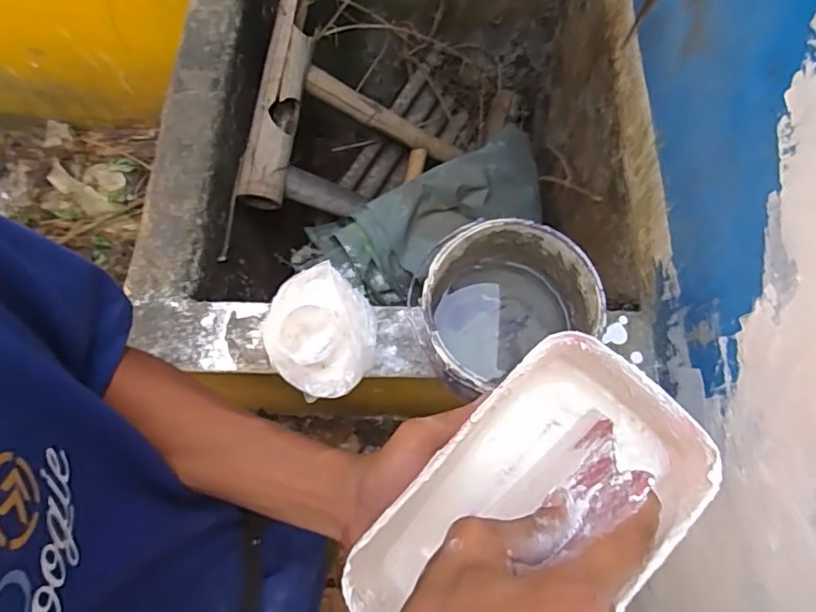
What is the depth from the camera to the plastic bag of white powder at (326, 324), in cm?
72.1
